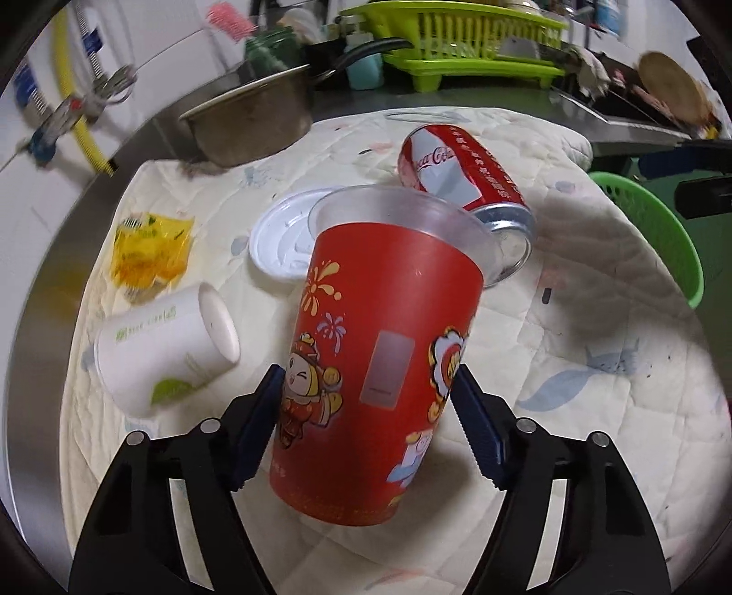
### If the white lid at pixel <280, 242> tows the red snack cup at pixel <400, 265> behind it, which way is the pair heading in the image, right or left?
left

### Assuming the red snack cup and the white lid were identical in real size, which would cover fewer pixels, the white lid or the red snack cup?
the white lid

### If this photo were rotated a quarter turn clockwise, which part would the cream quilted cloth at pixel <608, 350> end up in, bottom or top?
bottom

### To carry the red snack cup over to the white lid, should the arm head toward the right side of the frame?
no

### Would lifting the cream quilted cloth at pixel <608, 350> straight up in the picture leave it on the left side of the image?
no

